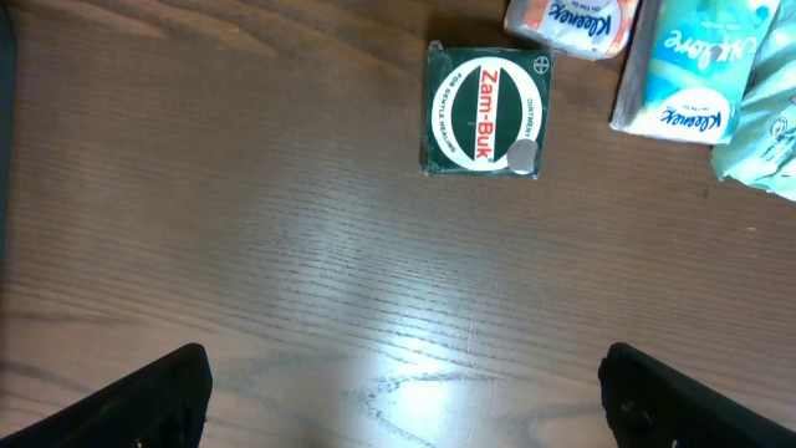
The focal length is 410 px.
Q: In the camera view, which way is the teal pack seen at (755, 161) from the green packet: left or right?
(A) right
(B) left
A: (A) right
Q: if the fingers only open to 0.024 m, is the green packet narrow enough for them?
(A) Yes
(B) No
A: (B) No
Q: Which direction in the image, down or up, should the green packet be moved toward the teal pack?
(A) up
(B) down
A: (B) down
